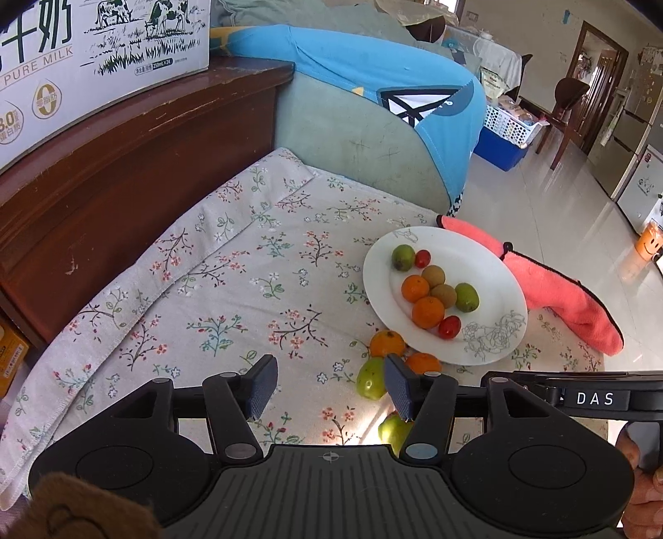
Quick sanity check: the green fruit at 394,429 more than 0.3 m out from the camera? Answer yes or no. no
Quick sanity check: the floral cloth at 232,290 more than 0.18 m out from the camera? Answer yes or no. yes
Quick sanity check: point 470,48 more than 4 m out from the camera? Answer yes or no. no
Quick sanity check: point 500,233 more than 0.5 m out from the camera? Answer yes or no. yes
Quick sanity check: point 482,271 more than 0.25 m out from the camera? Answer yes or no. yes
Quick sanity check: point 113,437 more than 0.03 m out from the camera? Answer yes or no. yes
